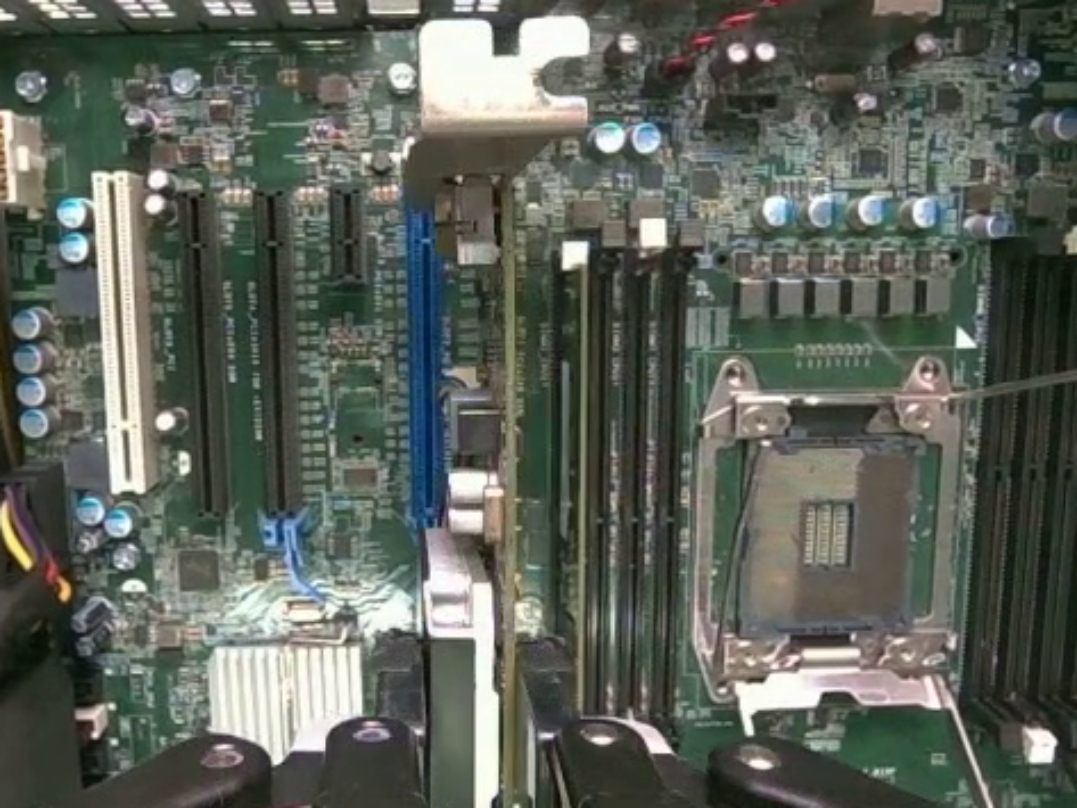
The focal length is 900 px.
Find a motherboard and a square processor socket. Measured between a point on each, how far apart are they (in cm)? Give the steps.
Motherboard: pixel (752, 326), depth ≈ 25.3 cm
Square processor socket: pixel (829, 529), depth ≈ 26.1 cm
Offset in the image plane ≈ 6.4 cm
Depth offset = 26.1 - 25.3 = 0.8 cm
Distance = √(offset in the image plane² + depth offset²) = √(6.4² + 0.8²) = 6.4 cm
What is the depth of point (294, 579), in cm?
24.6
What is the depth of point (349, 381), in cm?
25.4
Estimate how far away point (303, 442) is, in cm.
25.6
